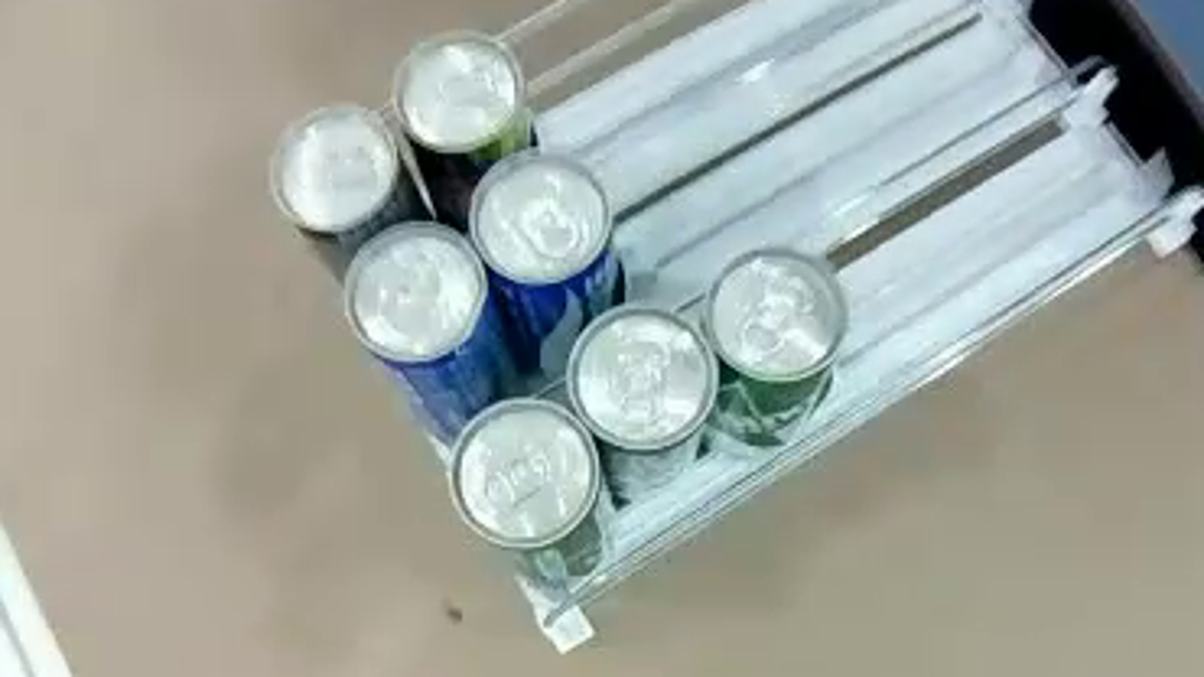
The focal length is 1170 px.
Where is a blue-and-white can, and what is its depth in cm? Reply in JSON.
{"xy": [545, 216], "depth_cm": 41.6}
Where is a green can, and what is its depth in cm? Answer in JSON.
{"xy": [776, 307], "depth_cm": 41.2}
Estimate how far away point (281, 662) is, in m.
0.524
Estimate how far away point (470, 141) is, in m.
0.441
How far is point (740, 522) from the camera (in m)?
0.536
